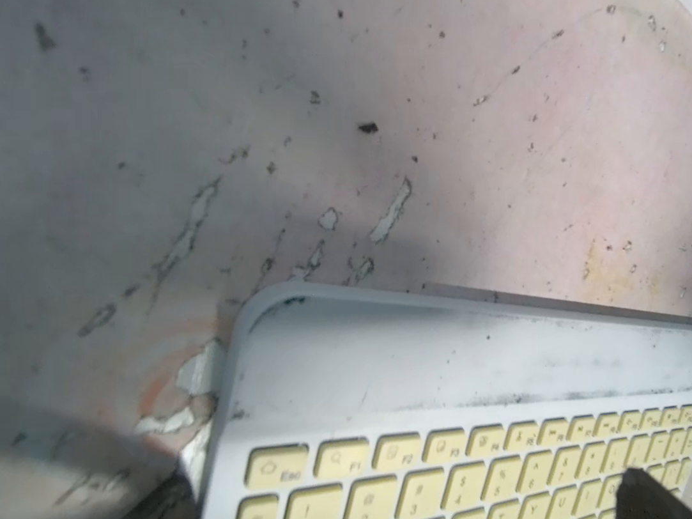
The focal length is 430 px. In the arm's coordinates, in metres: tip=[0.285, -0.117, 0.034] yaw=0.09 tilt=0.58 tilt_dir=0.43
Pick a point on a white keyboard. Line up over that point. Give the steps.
White keyboard: at (429, 431)
Spot straight below the gripper: (368, 422)
Offset right in the image ≈ 0.018 m
Offset up in the image ≈ -0.010 m
Image right, in the arm's axes = (cos(yaw), sin(yaw)) = (cos(0.09), sin(0.09)) = (0.996, 0.090)
Image up, in the arm's axes = (-sin(yaw), cos(yaw)) = (-0.090, 0.996)
Move = offset right * image right + offset up * image up = 0.018 * (0.996, 0.090) + (-0.010) * (-0.090, 0.996) = (0.019, -0.008) m
New position = tip + move = (0.285, -0.117) + (0.019, -0.008) = (0.304, -0.125) m
Distance to move = sqrt(0.019^2 + (-0.008)^2) = 0.021 m
Lined up before moving (within 0.02 m)? 0.021 >= 0.02, so no
